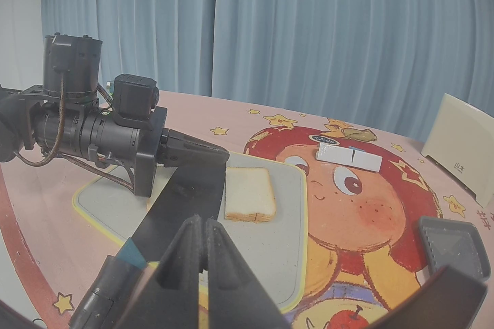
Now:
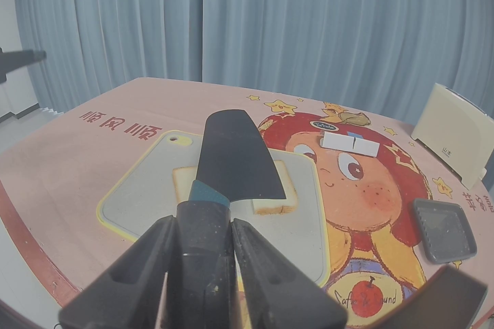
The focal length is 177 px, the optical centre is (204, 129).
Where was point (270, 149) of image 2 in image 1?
[258, 158]
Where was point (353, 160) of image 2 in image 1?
[351, 174]
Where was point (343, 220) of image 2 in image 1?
[330, 237]
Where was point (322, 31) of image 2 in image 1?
[331, 49]
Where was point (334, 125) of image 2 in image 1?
[335, 139]
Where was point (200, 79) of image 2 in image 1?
[209, 94]
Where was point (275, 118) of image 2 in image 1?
[272, 131]
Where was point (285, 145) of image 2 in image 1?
[276, 156]
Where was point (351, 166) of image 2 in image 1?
[348, 180]
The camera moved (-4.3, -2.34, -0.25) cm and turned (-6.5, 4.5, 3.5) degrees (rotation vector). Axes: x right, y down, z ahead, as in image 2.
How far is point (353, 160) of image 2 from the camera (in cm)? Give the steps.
Same point in image 1: (351, 174)
Lens distortion: too large to triangulate
Depth by eye ~ 24.6 cm
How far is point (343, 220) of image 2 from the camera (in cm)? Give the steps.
Same point in image 1: (330, 237)
Lens distortion: too large to triangulate
Depth by eye ~ 16.1 cm
